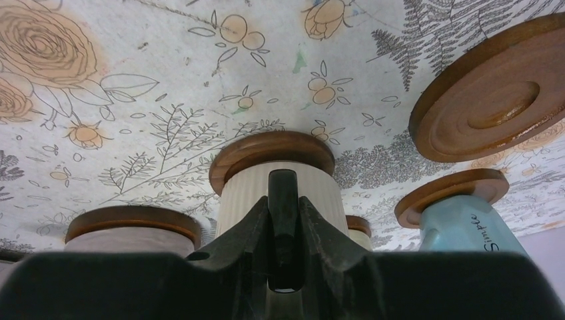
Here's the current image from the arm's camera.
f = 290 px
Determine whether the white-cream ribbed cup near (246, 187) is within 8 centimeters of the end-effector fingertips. Yep
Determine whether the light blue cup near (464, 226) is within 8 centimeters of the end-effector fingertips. Nope
